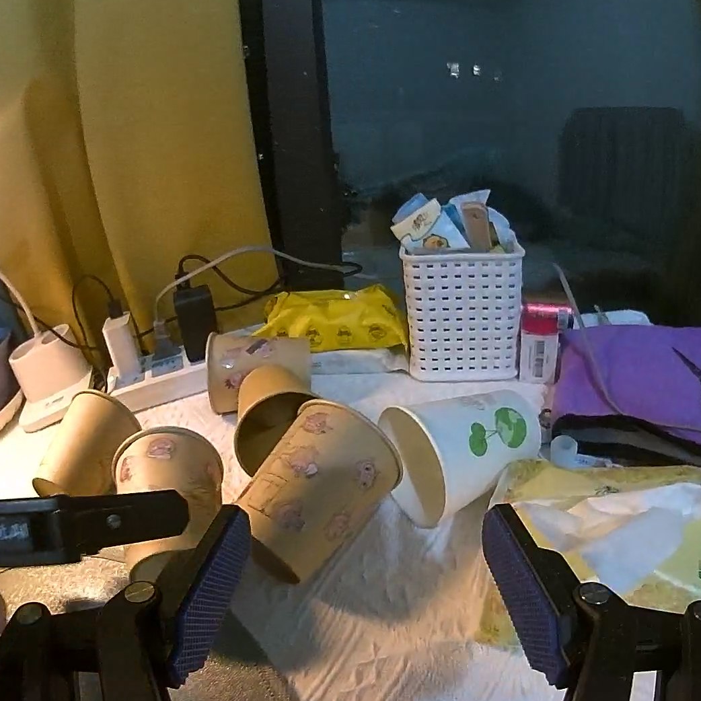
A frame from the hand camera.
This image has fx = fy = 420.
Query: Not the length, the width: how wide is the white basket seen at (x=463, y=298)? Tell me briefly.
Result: I'd put it at 3.7 inches.
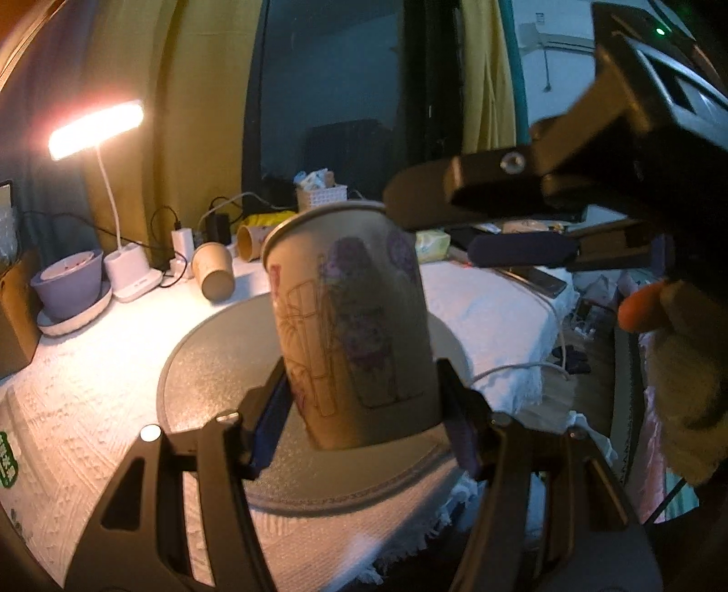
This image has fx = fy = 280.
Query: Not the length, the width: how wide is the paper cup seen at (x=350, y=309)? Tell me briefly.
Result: I'd put it at 2.1 inches.
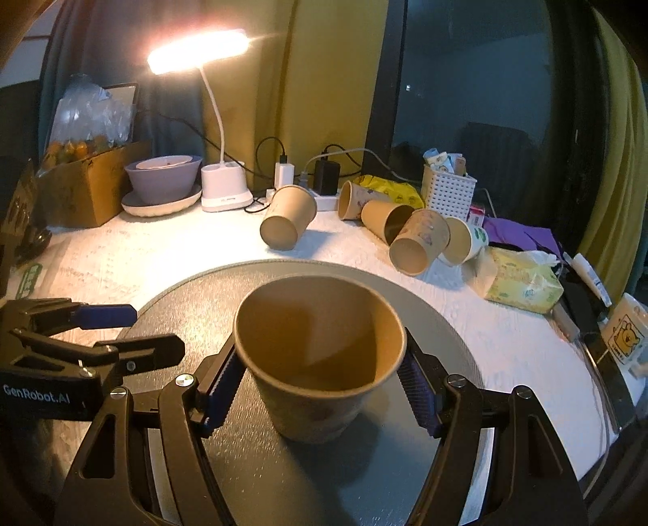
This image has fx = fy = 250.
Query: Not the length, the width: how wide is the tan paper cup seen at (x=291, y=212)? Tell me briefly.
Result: I'd put it at 2.2 inches.
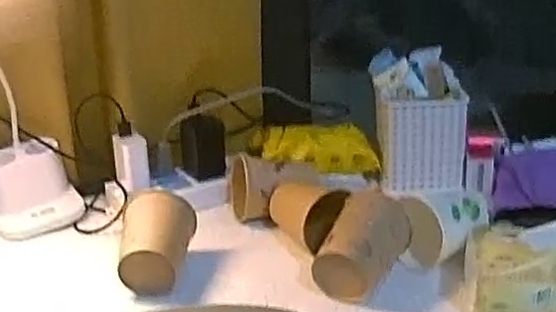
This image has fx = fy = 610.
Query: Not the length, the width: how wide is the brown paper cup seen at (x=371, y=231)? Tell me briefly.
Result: I'd put it at 2.4 inches.
